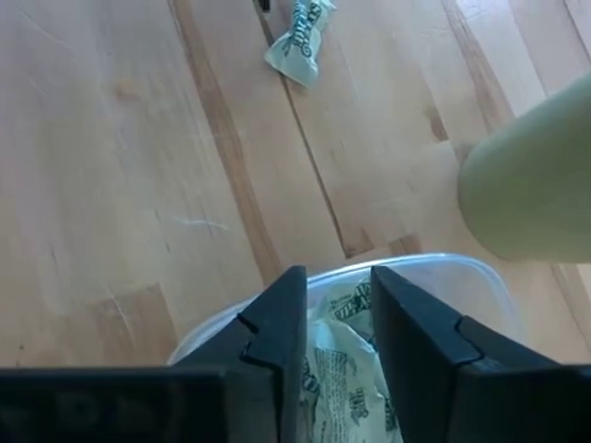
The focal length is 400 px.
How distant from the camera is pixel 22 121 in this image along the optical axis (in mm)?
173

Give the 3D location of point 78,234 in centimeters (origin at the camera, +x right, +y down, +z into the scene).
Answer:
(-9.1, 0.5, 17.2)

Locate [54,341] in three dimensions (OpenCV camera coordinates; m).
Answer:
(-0.096, 0.048, 0.163)

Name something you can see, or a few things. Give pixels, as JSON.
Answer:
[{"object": "rounded-rectangular tub", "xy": [459, 277]}]

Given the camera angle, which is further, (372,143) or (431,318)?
(372,143)

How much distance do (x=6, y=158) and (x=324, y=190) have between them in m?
0.140

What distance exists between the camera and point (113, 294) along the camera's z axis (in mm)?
171

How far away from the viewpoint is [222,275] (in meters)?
0.184

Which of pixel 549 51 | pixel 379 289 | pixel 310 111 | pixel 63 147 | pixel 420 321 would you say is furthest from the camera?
pixel 549 51

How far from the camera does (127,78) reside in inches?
7.39

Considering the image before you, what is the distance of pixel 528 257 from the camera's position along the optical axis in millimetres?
207

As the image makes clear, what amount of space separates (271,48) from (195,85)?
4.3 centimetres

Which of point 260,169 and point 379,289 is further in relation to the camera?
point 260,169

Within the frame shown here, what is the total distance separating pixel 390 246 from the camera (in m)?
0.209

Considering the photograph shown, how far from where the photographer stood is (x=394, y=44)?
0.231m

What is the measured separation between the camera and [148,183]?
18.3cm

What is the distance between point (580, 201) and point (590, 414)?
0.474ft

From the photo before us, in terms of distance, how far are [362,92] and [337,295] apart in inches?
4.45
